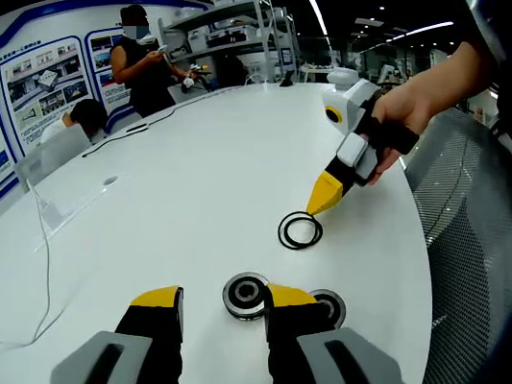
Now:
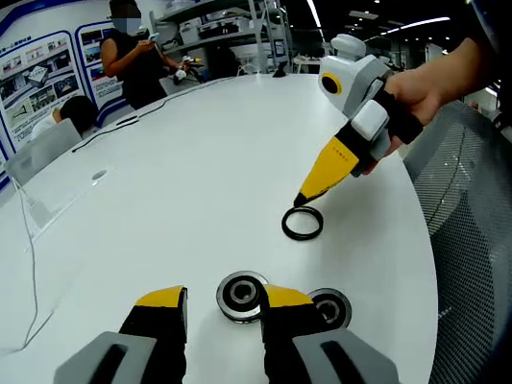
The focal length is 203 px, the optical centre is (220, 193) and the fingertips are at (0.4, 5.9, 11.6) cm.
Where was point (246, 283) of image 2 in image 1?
[249, 284]
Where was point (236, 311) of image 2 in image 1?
[241, 308]
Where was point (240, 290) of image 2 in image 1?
[244, 290]
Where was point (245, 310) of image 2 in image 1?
[249, 307]
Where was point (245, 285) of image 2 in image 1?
[249, 285]
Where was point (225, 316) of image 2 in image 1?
[230, 313]
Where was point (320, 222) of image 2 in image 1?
[319, 230]
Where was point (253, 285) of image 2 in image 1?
[256, 285]
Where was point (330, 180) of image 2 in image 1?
[324, 201]
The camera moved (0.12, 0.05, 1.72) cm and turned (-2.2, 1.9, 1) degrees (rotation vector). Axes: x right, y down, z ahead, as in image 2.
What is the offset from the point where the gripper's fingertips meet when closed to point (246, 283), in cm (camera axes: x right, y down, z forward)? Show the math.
Same point in image 1: (249, 284)
Lens distortion: small
Corrected for the turn = (249, 284) rotated by (2.2, -1.9, -1) degrees = (243, 274)
Parallax in y = 274 - 283 = -9 px, too small to triangulate
Depth ≈ 14.5 cm
Right of the camera ≈ 2.0 cm
Down from the camera ≈ 7.0 cm
Offset = (right, down, depth) - fingertips = (2.0, 7.0, 14.5) - (0.4, 5.9, 11.6) = (1.6, 1.1, 2.9) cm
Is that point where the fingertips would close? no
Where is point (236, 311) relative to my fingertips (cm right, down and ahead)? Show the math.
Same point in image 1: (241, 308)
Lens distortion: noticeable, but triangulation still works here
Corrected for the turn = (241, 308) rotated by (2.2, -1.9, -1) degrees = (236, 297)
Parallax in y = 297 - 311 = -14 px
Pixels from centre = 297 - 193 = 104 px
Depth = (focal length · move down - pixels from centre · move ahead) / parallax = (203 · 0.05 - 104 · 1.72) / (-14) = (10.15 - 178.88) / (-14) = -168.73 / (-14) = 12.1 cm
Right of the camera ≈ 1.1 cm
Down from the camera ≈ 8.0 cm
Offset = (right, down, depth) - fingertips = (1.1, 8.0, 12.1) - (0.4, 5.9, 11.6) = (0.7, 2.1, 0.5) cm
Is that point where the fingertips would close? no
